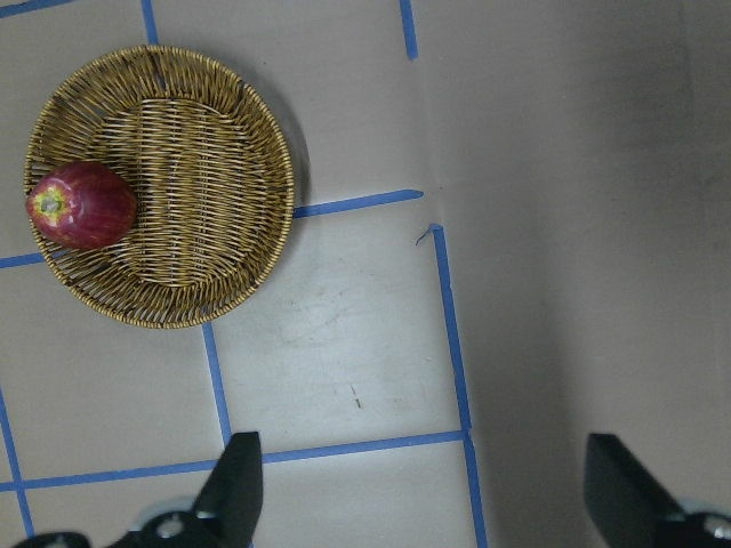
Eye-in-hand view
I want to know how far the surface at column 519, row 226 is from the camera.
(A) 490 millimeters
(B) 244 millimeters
(A)

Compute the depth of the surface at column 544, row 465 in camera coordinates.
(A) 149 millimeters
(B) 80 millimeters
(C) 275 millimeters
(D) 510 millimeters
(D)

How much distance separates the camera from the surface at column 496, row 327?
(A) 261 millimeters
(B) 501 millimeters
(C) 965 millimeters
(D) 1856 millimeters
(B)

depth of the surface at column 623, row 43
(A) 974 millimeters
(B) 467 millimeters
(B)

